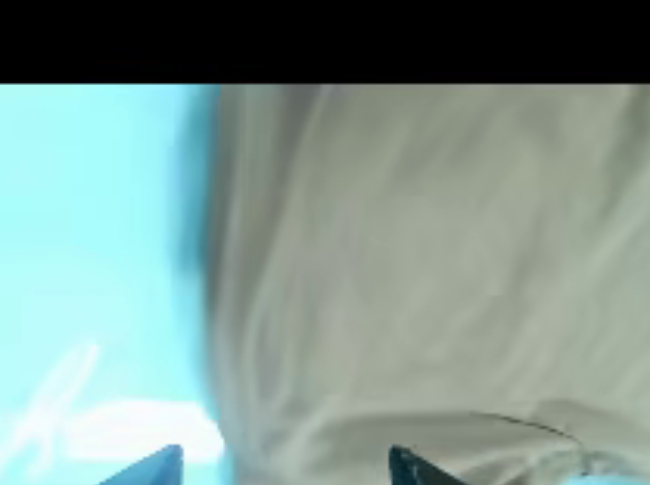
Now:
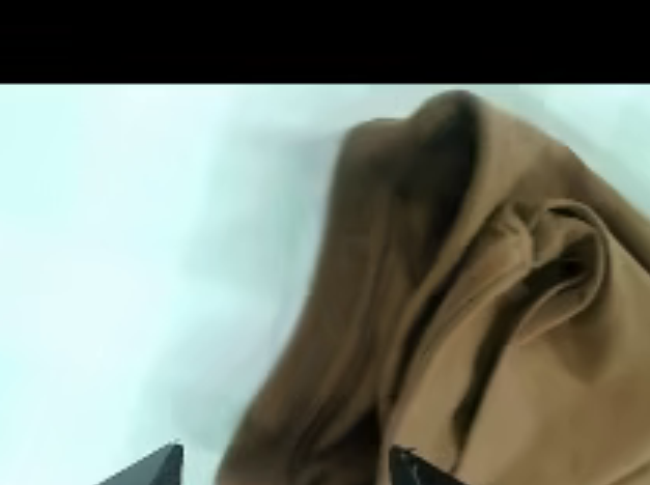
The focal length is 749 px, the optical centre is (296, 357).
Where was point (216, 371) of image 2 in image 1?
out of view
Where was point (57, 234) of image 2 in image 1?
out of view
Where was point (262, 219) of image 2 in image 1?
out of view
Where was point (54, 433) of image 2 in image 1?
out of view
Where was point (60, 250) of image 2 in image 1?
out of view
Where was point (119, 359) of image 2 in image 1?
out of view
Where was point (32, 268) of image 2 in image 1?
out of view
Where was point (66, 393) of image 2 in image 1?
out of view
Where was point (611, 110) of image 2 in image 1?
out of view
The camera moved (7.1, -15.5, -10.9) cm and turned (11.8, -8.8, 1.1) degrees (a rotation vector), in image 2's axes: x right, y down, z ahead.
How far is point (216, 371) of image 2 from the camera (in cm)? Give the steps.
Match in image 1: out of view, so can't triangulate
Depth ≈ 26.3 cm
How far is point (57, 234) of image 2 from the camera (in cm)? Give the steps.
Match in image 1: out of view, so can't triangulate
Depth ≈ 22.7 cm
